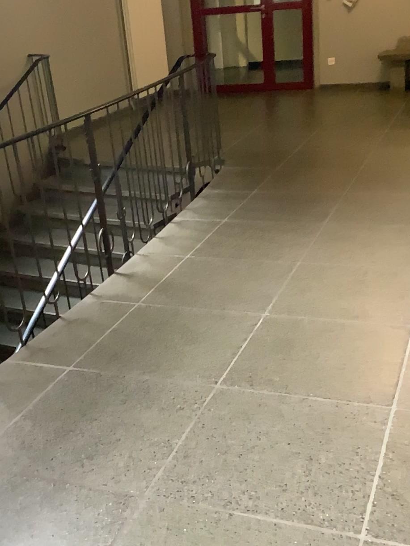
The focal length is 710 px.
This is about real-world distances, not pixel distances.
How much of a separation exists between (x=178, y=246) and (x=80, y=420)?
1.86 metres

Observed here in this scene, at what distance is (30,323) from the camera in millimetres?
3304

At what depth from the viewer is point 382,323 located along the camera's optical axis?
10.5 feet

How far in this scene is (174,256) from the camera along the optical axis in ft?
13.9

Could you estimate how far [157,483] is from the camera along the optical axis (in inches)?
90.9

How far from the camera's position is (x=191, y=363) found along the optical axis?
3029 millimetres

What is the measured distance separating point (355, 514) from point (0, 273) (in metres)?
1.82

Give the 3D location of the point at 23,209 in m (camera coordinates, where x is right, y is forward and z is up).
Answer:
(-0.89, 3.52, 0.31)

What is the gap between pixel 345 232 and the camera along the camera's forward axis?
436cm

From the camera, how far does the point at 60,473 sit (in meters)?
2.40

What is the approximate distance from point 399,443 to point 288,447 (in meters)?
0.37

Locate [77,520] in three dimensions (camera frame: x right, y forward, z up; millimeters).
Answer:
(-391, 2171, -760)

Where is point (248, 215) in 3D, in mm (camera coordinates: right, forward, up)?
(292, 4801, 384)

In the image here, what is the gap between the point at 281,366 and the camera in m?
2.93

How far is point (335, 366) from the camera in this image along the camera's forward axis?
2893 millimetres
